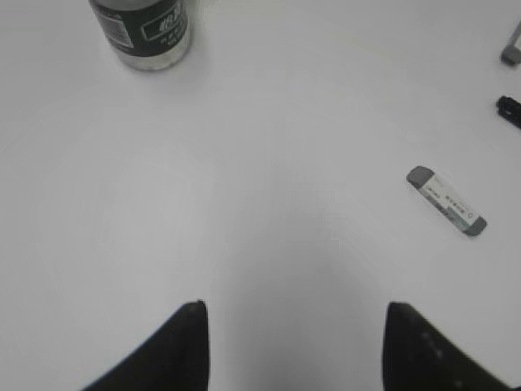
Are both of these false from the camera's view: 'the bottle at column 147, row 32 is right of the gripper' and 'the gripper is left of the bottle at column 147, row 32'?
Yes.
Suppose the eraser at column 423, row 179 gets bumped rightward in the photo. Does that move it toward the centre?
No.
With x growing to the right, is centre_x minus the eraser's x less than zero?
Yes.
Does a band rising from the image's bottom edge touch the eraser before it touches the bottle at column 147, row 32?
Yes.
